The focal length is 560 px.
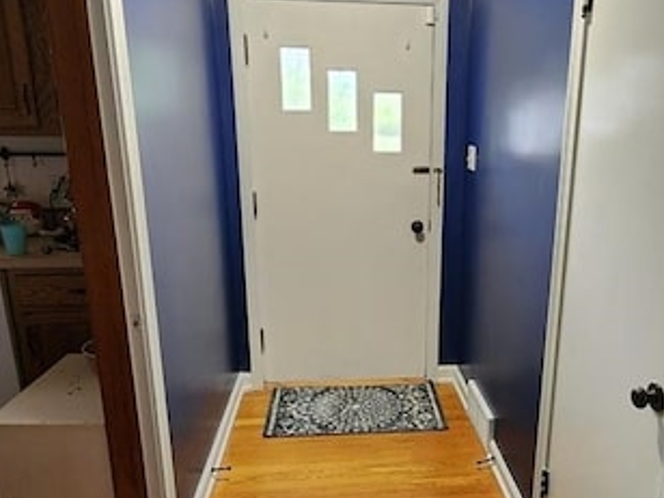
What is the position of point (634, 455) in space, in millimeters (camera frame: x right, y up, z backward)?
(690, -469, -1185)

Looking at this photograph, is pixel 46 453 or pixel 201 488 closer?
pixel 46 453

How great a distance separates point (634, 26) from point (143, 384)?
1550mm

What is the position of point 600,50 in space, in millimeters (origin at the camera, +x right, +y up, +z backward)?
(675, 495, -1343)

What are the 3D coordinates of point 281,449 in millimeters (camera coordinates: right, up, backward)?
(-211, -898, -2519)

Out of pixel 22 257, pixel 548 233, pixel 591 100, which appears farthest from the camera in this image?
pixel 22 257

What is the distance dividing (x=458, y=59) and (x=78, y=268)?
1966mm

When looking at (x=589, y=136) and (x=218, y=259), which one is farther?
(x=218, y=259)

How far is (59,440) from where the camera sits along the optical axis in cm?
175

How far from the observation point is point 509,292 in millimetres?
2119

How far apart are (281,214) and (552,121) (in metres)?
1.52

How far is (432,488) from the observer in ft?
7.18

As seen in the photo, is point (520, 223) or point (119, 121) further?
point (520, 223)

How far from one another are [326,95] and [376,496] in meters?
1.80

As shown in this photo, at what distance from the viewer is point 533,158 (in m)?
1.83

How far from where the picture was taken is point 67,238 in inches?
109

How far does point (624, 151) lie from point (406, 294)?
70.8 inches

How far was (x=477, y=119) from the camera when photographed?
2.56m

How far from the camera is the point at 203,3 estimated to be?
248 cm

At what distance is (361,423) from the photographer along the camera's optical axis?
2.67 meters

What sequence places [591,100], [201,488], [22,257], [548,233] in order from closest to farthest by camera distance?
1. [591,100]
2. [548,233]
3. [201,488]
4. [22,257]

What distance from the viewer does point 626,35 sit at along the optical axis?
1.22 m

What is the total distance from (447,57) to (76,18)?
5.78 feet
